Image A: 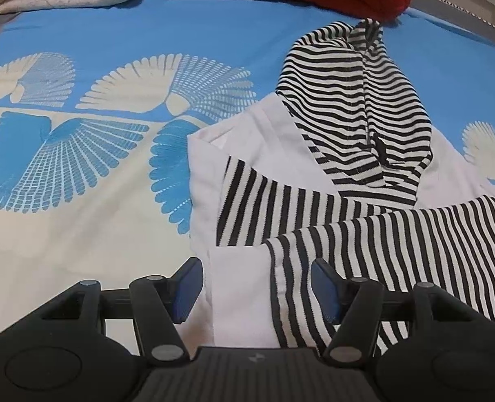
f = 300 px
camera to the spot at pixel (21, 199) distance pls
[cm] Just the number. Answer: 29.2
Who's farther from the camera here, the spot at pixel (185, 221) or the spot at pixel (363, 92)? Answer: spot at pixel (363, 92)
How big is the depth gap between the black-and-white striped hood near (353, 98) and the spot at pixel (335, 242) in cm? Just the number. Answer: 11.2
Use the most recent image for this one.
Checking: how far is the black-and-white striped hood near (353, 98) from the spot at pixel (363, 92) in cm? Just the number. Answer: 2.2
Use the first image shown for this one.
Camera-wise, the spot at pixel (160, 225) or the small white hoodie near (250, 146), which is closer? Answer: spot at pixel (160, 225)
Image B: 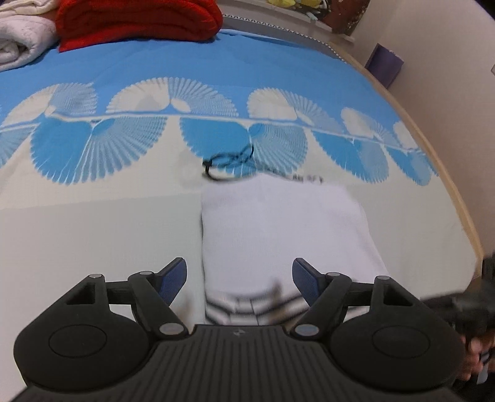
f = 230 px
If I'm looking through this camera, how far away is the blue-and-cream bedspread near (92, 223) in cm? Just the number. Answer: 26.9
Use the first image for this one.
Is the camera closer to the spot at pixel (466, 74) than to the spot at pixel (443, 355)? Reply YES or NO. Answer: NO.
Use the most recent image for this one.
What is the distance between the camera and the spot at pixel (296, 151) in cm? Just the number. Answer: 46.2
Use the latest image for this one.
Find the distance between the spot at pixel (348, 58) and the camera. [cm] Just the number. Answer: 106.0
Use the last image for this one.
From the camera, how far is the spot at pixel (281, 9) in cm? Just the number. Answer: 94.1
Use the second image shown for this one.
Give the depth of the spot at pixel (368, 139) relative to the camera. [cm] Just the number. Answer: 60.7
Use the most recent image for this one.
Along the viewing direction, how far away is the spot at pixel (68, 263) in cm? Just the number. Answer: 23.1
